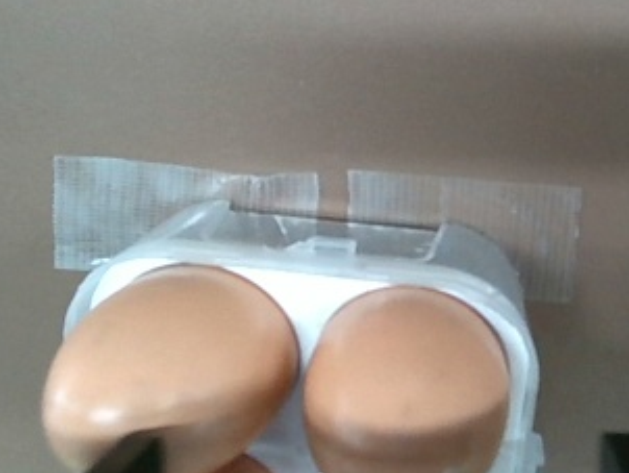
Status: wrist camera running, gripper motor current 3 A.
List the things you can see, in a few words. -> Eggs, plastic holder, clear tape, brown surface
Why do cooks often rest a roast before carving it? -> To keep the juices in
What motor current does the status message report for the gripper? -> The gripper motor current is 3 A.
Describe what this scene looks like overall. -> Two brown eggs sit in a clear plastic holder with a white insert. Strips of see-through tape are stuck along the back of the holder, fixing it to a plain brown surface. Dark, blurry shapes show at the bottom corners of the view.
From the camera's viewpoint, is pixel (40, 251) closer in than pixel (448, 440)? Return a boolean. -> False
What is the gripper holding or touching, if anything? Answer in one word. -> Egg
For this image, determine the depth of the egg seen at (173, 369). Report lengths in inches. -> 6.3 in
